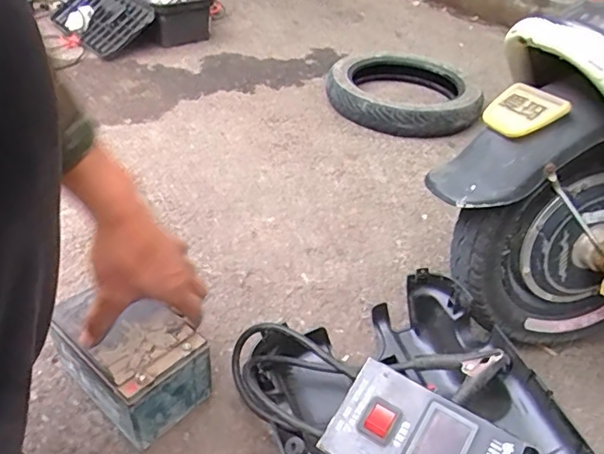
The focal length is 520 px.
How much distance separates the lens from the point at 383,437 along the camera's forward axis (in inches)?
17.36

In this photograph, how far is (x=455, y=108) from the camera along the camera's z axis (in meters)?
1.106

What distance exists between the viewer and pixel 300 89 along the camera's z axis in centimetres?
122.9

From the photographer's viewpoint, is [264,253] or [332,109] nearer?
[264,253]

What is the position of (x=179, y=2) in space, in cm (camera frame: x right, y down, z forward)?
(-31.6, -58.0, 135.1)

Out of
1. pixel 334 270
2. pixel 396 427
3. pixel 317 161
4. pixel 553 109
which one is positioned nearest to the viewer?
pixel 396 427

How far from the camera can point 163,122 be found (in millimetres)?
1077

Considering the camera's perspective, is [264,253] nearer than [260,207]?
Yes

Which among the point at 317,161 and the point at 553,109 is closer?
the point at 553,109

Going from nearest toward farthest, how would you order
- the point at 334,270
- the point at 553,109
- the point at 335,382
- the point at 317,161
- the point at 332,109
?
the point at 553,109 → the point at 335,382 → the point at 334,270 → the point at 317,161 → the point at 332,109

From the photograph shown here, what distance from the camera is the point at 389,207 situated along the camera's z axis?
35.98 inches

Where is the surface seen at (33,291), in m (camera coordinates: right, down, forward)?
(-0.127, 0.030, 0.247)

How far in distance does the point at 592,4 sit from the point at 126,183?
469 millimetres

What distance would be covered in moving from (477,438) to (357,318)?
290 mm

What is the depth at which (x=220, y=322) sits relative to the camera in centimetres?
68.5

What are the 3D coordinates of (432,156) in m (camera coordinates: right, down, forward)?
(0.264, -0.142, 1.058)

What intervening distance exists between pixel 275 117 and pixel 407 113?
274 millimetres

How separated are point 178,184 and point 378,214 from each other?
1.152ft

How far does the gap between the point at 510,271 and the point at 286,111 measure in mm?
668

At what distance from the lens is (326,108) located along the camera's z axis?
3.866 feet

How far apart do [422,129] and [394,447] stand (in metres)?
0.786

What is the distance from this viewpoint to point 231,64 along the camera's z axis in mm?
1319

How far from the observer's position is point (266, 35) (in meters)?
1.456
